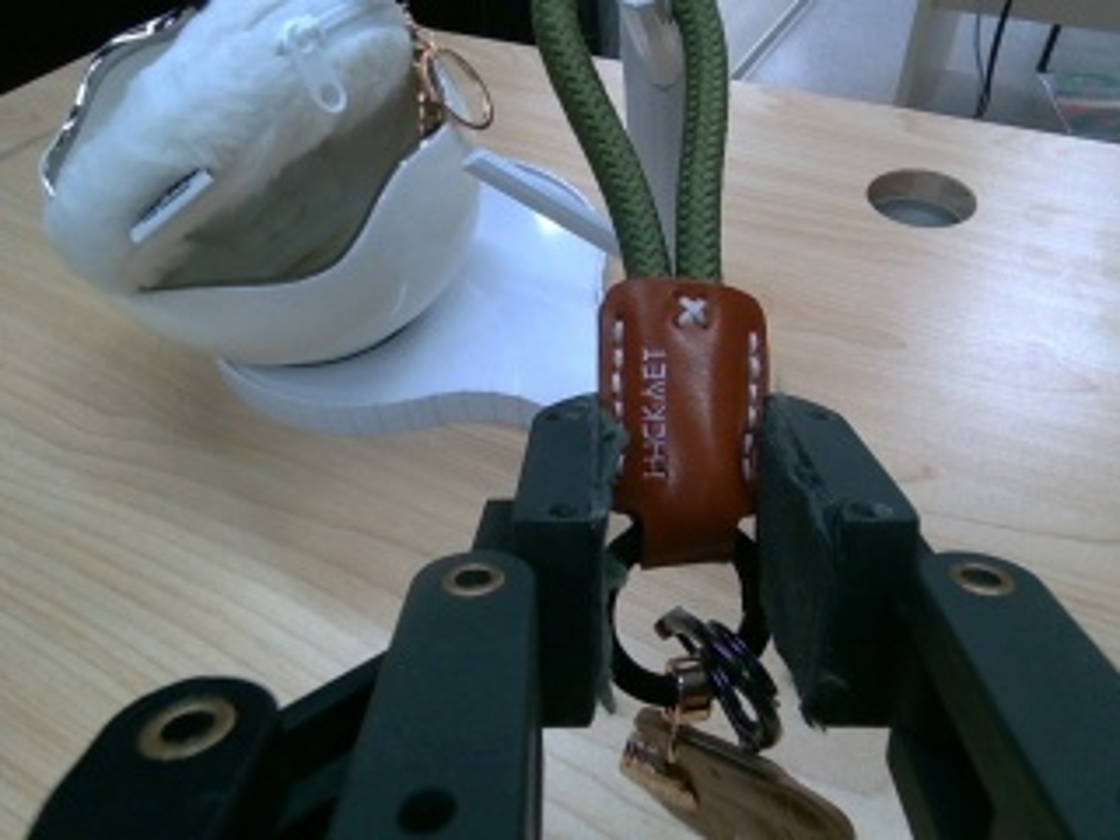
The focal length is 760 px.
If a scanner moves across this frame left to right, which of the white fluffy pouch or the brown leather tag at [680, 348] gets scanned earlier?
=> the white fluffy pouch
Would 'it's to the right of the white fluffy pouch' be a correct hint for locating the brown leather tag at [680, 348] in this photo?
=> yes
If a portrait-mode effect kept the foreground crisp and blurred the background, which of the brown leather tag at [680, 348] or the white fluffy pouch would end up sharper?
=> the brown leather tag
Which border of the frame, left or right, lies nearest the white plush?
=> left
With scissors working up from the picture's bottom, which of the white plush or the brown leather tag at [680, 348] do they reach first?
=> the brown leather tag
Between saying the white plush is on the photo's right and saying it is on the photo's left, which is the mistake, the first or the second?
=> the first
